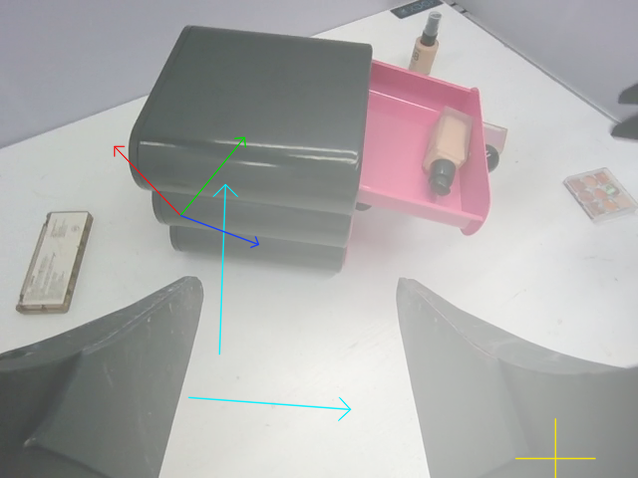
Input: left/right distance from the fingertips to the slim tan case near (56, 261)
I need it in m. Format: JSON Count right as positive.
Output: {"right_m": -0.290}
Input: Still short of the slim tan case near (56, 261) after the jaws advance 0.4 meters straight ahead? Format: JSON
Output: {"value": false}
